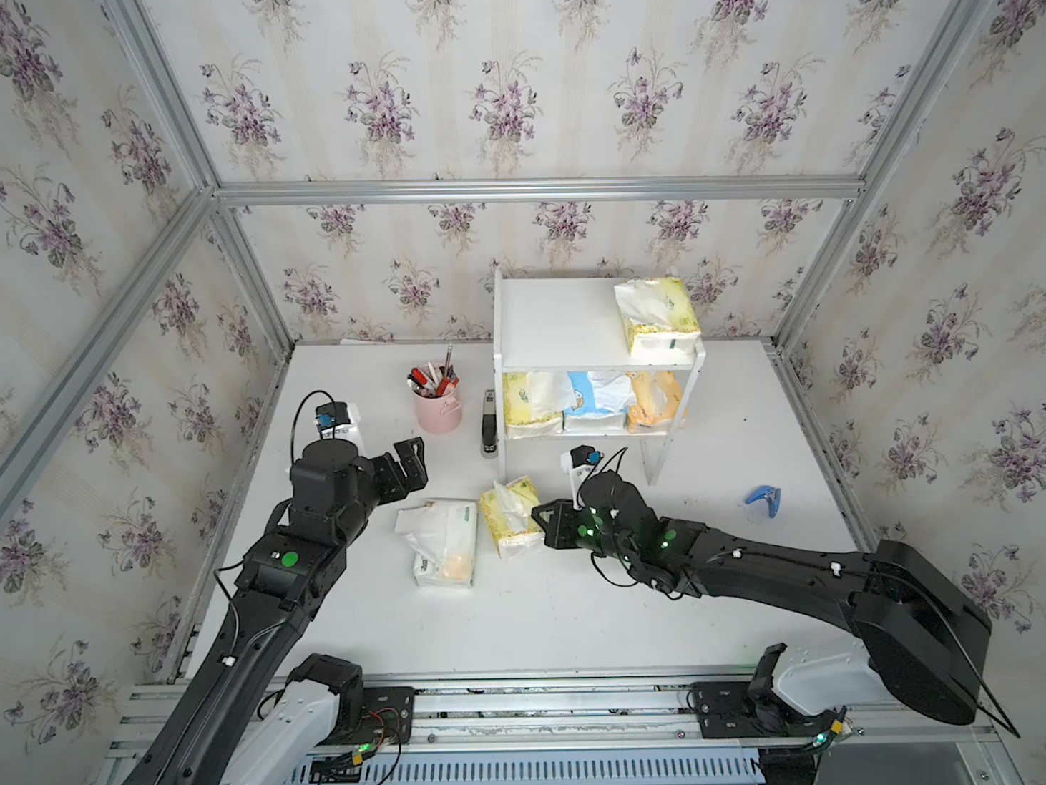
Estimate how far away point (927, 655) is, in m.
0.42
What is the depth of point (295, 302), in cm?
116.7
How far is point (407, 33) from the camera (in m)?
0.79
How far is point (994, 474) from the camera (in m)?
0.75
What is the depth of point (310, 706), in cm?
60.0
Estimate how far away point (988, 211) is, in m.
0.75
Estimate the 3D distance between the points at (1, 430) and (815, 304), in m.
1.38
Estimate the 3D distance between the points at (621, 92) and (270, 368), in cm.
93.7
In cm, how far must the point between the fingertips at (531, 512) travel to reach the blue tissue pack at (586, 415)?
17.6
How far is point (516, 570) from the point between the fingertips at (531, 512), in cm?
12.6
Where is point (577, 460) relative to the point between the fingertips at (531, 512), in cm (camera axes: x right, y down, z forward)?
6.5, -9.0, -6.4
